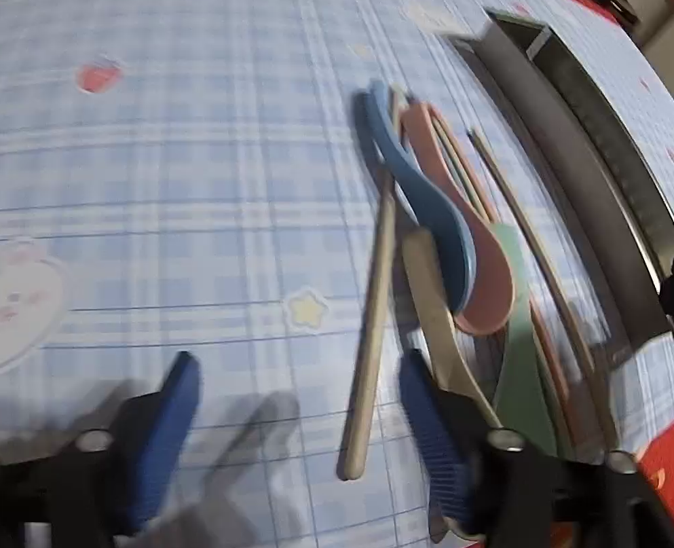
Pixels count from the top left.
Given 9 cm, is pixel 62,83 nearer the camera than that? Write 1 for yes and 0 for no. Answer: 0
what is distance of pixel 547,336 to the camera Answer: Approximately 21.6 cm.
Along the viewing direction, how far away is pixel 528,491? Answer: Somewhere near 6.3 cm.
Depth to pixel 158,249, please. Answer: The depth is 17.1 cm.
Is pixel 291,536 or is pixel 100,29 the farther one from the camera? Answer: Probably pixel 100,29.
